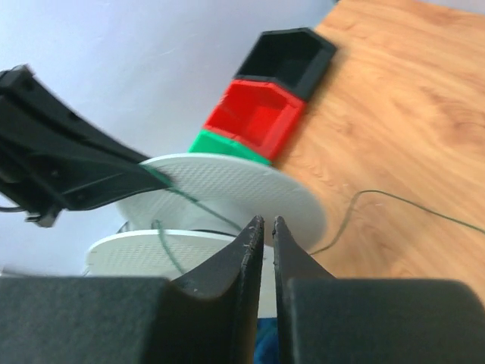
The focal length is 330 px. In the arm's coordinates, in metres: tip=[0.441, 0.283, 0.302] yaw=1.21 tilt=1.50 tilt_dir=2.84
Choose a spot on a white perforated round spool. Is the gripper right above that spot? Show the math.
White perforated round spool: pixel (126, 254)
Going straight down, the gripper lands at: (427, 326)
Error right in the picture ≈ -0.129 m
Error up in the picture ≈ 0.016 m
Picture right, in the arm's axes = (cos(yaw), sin(yaw)) = (cos(1.21), sin(1.21)) = (0.353, 0.936)
Picture up, in the arm's axes = (-sin(yaw), cos(yaw)) = (-0.936, 0.353)
Move = error right × picture right + error up × picture up = -0.129 × (0.353, 0.936) + 0.016 × (-0.936, 0.353) = (-0.061, -0.115) m
Target = tip + move = (0.441, 0.283) + (-0.061, -0.115) = (0.380, 0.168) m
Distance to move = √((-0.061)² + (-0.115)²) = 0.130 m
Lined up (within 0.02 m)? 0.130 ≥ 0.02, so no
